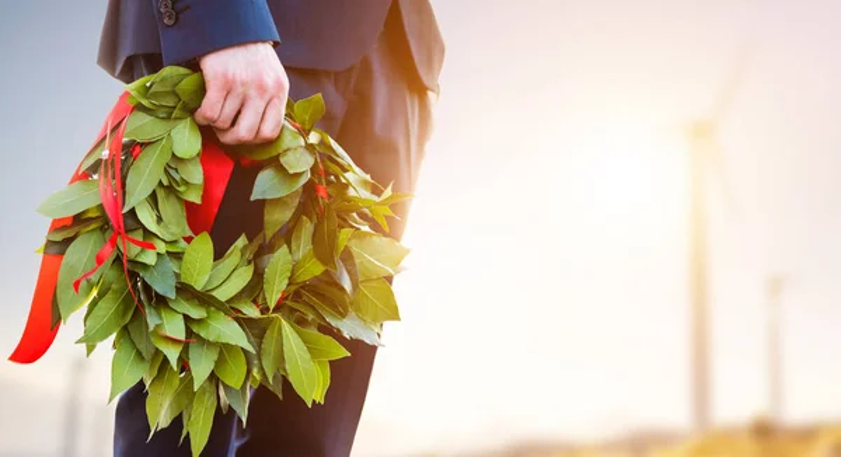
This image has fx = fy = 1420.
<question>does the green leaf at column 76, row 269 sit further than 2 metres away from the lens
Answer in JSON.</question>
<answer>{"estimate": false}</answer>
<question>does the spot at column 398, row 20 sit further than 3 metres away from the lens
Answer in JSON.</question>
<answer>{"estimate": false}</answer>
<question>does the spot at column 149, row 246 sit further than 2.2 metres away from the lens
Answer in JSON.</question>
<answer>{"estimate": false}</answer>
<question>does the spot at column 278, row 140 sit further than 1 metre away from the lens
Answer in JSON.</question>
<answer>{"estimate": true}</answer>
